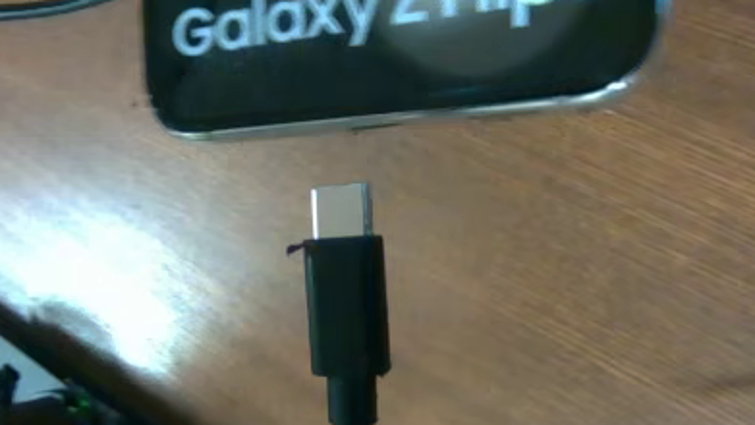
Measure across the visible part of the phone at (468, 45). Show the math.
Real size ≈ 6.8 cm
Endpoints: (145, 45), (655, 45)
Size in the image = 655 - 145 = 510 px
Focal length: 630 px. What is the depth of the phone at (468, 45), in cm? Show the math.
Distance = focal length * real size / size in the image = 630 * 6.8 / 510 = 8.4 cm
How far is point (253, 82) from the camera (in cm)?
8.6
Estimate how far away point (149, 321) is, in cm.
37.5
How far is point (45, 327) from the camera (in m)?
0.406
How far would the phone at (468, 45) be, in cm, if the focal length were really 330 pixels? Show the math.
Distance = focal length * real size / size in the image = 330 * 6.8 / 510 = 4.4 cm
